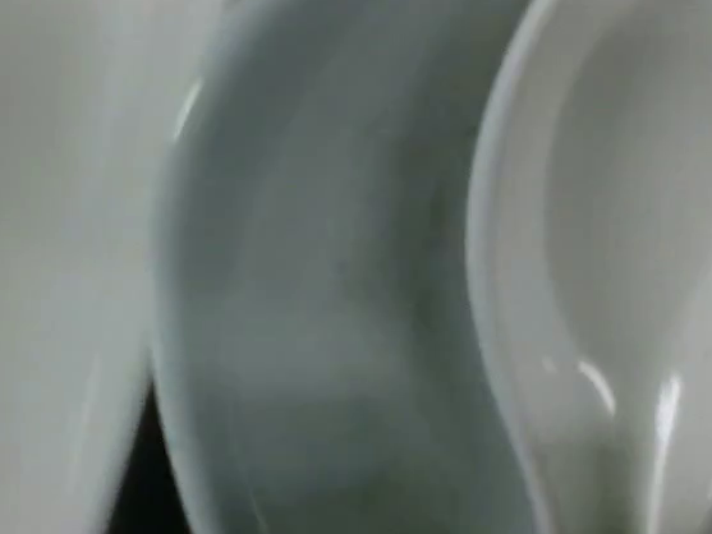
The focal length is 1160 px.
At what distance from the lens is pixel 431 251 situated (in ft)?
0.469

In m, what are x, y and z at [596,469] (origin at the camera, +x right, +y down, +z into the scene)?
(0.029, 0.025, 0.145)

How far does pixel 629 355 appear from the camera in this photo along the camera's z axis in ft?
0.479

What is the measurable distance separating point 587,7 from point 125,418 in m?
0.072

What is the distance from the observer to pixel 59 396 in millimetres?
140

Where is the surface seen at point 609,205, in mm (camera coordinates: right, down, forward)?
(30, -7, 144)

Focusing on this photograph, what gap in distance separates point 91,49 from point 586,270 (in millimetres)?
64

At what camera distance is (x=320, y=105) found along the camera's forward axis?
0.135 metres

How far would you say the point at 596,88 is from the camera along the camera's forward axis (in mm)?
140

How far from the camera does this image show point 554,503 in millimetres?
145

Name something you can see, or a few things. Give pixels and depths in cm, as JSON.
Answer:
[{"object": "dish", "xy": [307, 318], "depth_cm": 14.2}, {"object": "spoon", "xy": [664, 253], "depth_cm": 14.6}]

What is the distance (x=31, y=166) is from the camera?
0.426 ft

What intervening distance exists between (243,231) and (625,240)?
1.82 inches

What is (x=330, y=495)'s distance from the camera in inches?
5.78
